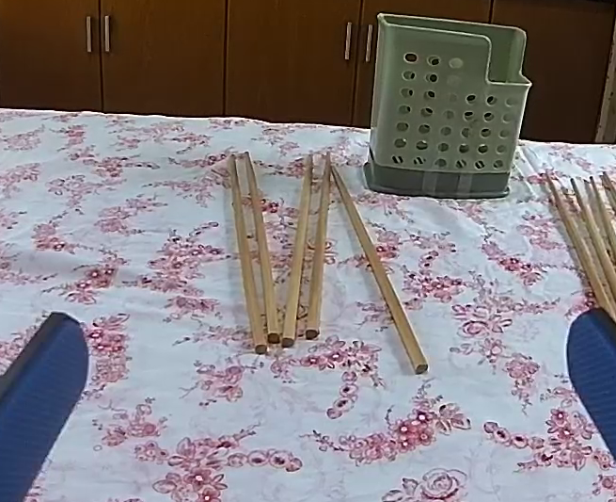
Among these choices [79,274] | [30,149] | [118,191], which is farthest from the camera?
[30,149]

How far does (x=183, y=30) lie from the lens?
152.5 cm

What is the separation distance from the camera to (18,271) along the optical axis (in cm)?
34.7

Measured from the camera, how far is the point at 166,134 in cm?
57.3

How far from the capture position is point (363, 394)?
0.939ft

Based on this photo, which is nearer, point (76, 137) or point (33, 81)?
point (76, 137)

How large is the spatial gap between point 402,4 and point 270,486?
149.8 cm

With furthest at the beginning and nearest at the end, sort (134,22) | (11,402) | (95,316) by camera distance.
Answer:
(134,22) > (95,316) > (11,402)

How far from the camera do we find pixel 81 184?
466 millimetres

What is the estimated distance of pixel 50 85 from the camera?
1.606 meters

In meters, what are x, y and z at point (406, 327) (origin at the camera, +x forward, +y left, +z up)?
(0.330, -0.057, -0.045)

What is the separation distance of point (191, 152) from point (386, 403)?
0.345 m

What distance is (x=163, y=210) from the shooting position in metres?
0.434

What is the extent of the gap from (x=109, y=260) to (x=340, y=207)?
0.613 feet

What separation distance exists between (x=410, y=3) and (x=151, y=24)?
742 mm

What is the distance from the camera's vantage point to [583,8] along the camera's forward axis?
1462 mm

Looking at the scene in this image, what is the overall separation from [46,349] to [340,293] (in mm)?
268

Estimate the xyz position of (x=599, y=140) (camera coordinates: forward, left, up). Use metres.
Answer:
(1.602, -0.903, 0.316)

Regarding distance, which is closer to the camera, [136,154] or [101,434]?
[101,434]

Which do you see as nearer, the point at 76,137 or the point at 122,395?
the point at 122,395

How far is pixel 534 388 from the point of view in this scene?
0.945ft

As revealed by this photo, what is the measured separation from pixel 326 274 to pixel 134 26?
4.618 feet

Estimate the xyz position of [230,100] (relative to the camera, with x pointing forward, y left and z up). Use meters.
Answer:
(1.637, 0.228, 0.435)
